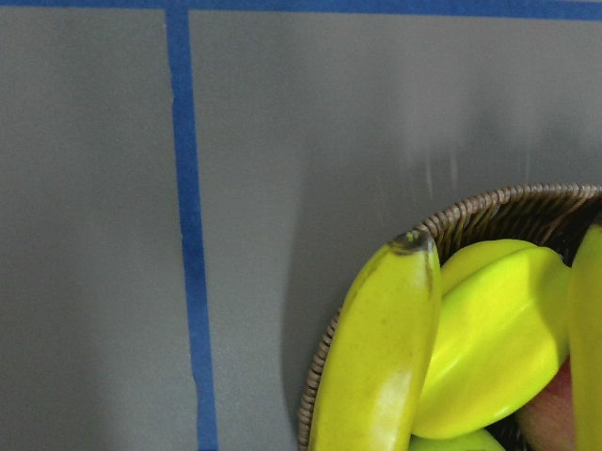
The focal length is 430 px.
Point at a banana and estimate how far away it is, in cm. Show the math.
Pixel: (379, 354)
Opposite edges: (335, 333), (429, 357)
Size in the image = √((429 − 335)² + (357 − 333)²) = 97 px
Physical size ≈ 3.5 cm
Depth = focal length × physical size ÷ size in the image = 430 × 3.5 ÷ 97 = 15.5 cm
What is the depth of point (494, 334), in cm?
17.7
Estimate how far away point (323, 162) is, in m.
0.219
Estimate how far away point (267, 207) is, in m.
0.216
